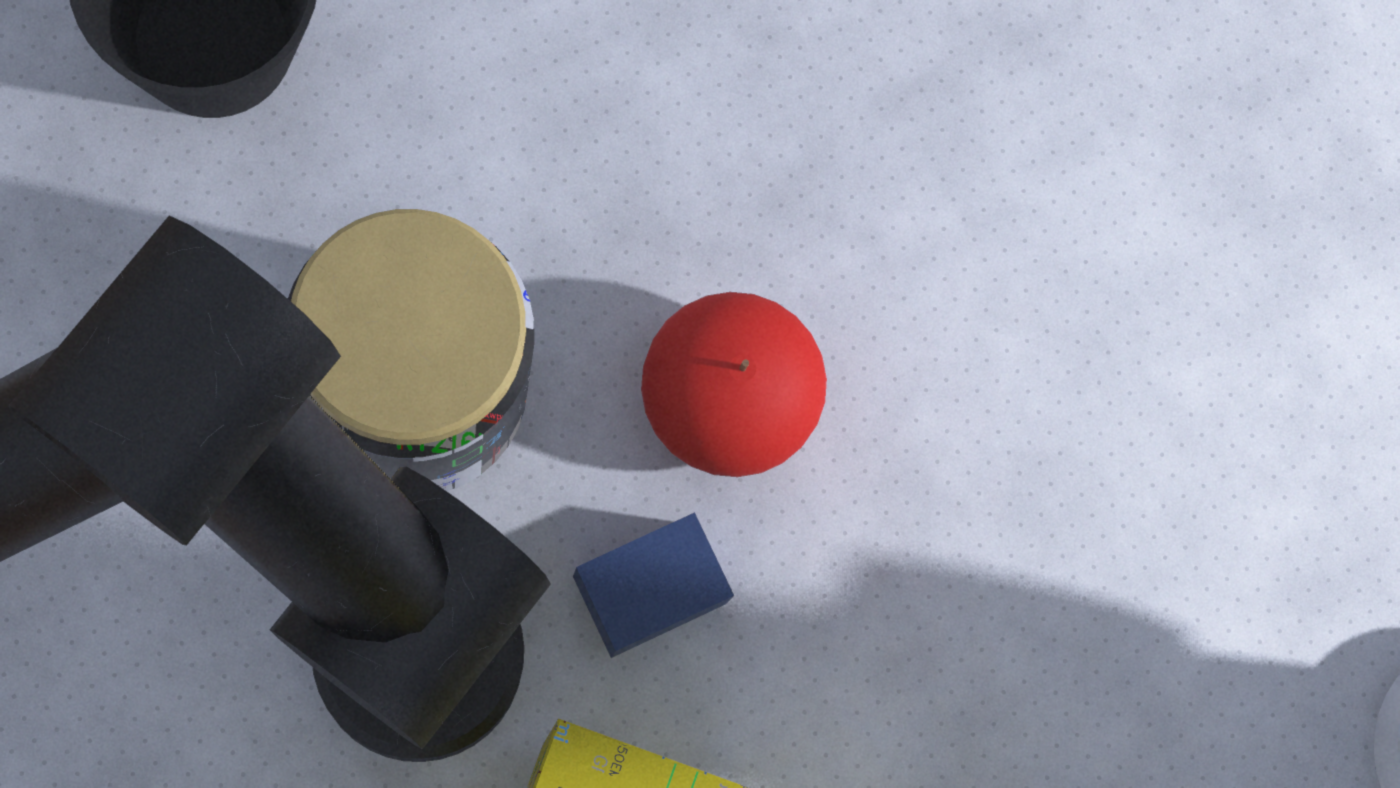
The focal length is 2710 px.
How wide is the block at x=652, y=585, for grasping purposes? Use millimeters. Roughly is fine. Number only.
35
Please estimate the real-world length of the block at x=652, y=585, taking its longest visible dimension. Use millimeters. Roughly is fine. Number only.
51
